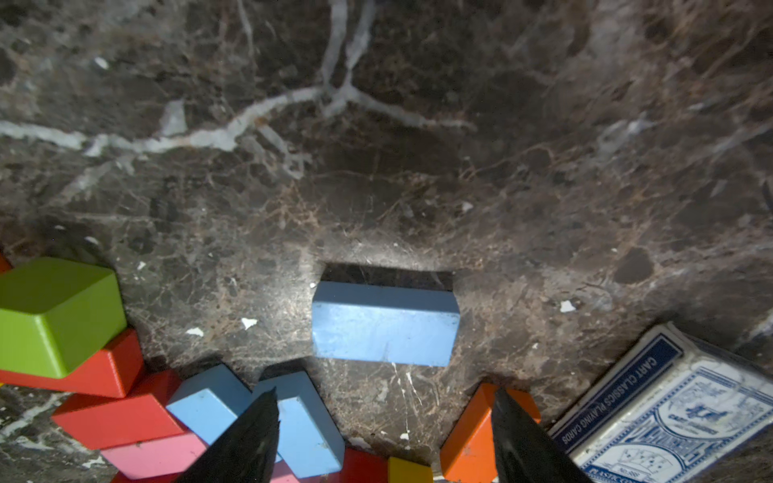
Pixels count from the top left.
Input: how far should the hand go to the side and up or down to be in front of the brick at (103, 421)
Output: left: 144 mm, down: 48 mm
Input: how far should the hand go to the side and up or down to be in front of the blue block at (382, 324)
Output: left: 1 mm, up: 12 mm
Input: how far should the hand go to the side and up or down to be in front of the pink block at (167, 455)
Output: left: 120 mm, down: 75 mm
Input: how far should the hand go to the side and up or down to be in front of the orange block at (468, 463)
Output: right: 47 mm, down: 78 mm
